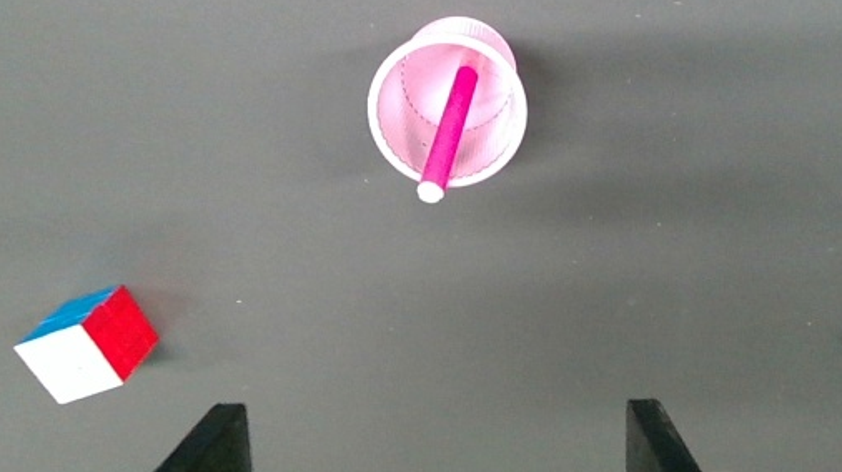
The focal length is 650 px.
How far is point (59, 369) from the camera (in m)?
0.493
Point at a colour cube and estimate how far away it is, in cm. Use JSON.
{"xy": [94, 343], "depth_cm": 48.8}
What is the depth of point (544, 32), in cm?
44.1
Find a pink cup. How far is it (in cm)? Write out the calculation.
Position in the image: (448, 105)
Edge pixels: (414, 37), (484, 178)
Apparent size = √((484 - 414)² + (178 - 37)²) = 157 px
Real size ≈ 8.9 cm
Depth = focal length × real size / apparent size = 650 × 8.9 / 157 = 36.8 cm
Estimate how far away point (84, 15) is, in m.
0.445
